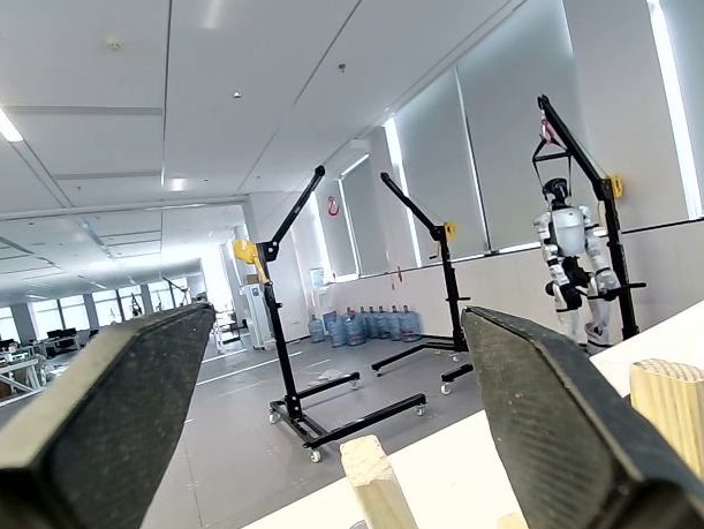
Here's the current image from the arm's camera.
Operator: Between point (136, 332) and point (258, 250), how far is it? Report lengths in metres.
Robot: 2.15 metres.
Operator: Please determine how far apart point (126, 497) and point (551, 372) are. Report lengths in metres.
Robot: 0.08 metres.
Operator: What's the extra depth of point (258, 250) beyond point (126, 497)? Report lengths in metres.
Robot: 2.09 metres.
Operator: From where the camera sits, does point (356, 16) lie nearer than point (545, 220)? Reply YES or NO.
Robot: NO.
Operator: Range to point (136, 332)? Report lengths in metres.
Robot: 0.07 metres.
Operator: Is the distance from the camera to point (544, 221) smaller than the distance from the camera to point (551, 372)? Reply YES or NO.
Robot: NO.
